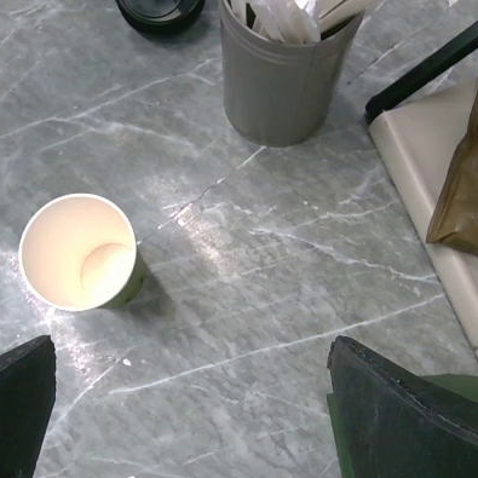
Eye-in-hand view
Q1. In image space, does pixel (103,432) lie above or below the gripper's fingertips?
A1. below

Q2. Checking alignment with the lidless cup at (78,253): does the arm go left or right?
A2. left

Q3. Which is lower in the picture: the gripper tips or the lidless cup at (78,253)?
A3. the gripper tips

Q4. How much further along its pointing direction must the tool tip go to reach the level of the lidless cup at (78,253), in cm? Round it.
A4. 22

